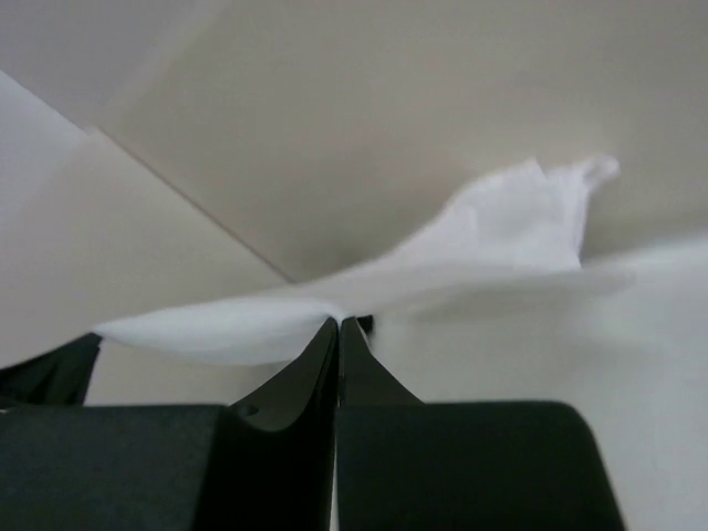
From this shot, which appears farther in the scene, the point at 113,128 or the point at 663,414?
the point at 113,128

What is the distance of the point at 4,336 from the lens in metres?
0.657

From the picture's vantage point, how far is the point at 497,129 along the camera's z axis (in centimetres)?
50.7

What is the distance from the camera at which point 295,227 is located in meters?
0.841

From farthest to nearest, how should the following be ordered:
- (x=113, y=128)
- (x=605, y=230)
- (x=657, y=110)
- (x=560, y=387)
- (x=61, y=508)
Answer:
(x=113, y=128), (x=605, y=230), (x=560, y=387), (x=657, y=110), (x=61, y=508)

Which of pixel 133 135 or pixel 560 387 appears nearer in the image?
pixel 560 387

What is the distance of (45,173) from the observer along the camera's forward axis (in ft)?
2.432

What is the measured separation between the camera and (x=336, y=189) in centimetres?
69.8

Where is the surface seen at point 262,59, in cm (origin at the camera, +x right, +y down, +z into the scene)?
(-11.4, -25.6, 52.6)

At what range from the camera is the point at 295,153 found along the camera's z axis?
651 mm

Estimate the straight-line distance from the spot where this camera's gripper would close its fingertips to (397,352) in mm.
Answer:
619

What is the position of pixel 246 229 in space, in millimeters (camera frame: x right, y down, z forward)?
(-231, -84, 917)

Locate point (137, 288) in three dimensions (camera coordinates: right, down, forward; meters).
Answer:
(-0.412, 0.035, 0.817)

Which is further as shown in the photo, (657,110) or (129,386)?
(129,386)

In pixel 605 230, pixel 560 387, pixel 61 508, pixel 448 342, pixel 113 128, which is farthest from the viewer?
pixel 113 128

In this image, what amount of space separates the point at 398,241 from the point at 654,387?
429mm

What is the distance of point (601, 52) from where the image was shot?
1.309 feet

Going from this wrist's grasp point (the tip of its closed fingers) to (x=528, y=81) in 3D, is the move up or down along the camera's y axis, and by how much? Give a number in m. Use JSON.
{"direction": "up", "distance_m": 0.213}

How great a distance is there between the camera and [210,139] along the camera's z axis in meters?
0.688

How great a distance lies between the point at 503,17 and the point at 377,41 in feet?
0.421

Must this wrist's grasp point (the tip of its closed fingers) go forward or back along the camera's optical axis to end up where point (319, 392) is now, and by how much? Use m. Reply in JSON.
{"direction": "back", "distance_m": 0.064}

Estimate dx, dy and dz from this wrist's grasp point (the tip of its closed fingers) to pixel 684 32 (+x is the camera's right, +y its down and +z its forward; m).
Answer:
(0.284, -0.221, 0.217)

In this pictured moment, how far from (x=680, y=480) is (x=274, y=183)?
2.147ft

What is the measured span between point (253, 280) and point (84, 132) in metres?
0.443

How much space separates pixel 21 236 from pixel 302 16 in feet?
1.878

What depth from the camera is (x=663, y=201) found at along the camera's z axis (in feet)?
1.713

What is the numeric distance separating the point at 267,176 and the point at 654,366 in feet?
1.979
